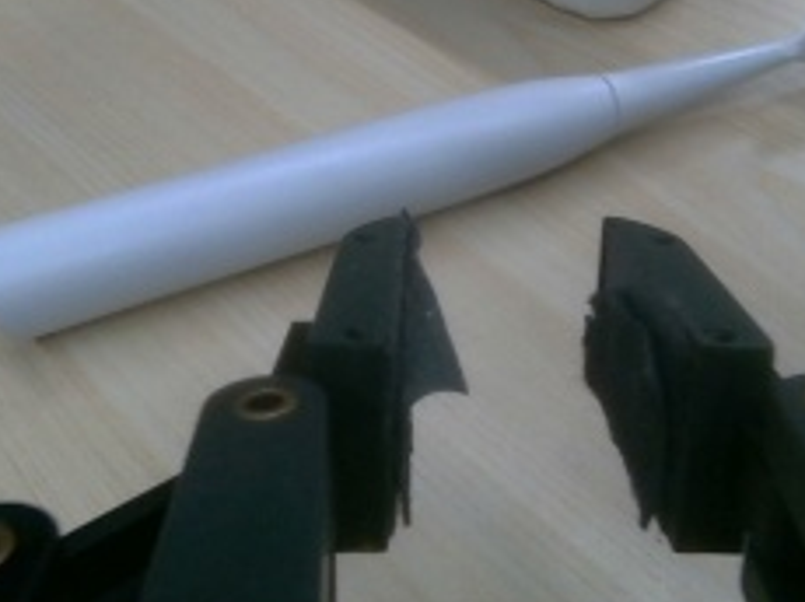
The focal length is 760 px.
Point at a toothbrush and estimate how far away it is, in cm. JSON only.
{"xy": [75, 264], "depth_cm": 16.6}
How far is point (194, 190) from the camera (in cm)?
17.3
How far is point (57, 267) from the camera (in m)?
0.165
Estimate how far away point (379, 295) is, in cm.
8.3
